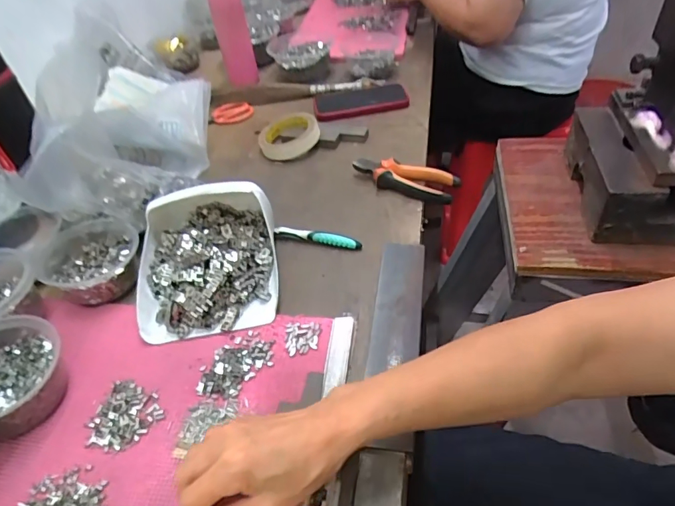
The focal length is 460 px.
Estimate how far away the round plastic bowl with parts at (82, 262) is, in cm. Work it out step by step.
Edge pixels: (39, 265), (138, 265)
True size parallel to the image plane ≈ 11.7 cm
Size in the image = 138 − 39 = 99 px
Distance from the camera = focal length × true size / size in the image = 460 × 11.7 / 99 = 54.4 cm
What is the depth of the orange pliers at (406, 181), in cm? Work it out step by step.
Edge pixels: (356, 160), (458, 185)
True size parallel to the image plane ≈ 14.8 cm
Size in the image = √((458 − 356)² + (185 − 160)²) = 105 px
Distance from the camera = focal length × true size / size in the image = 460 × 14.8 / 105 = 64.8 cm
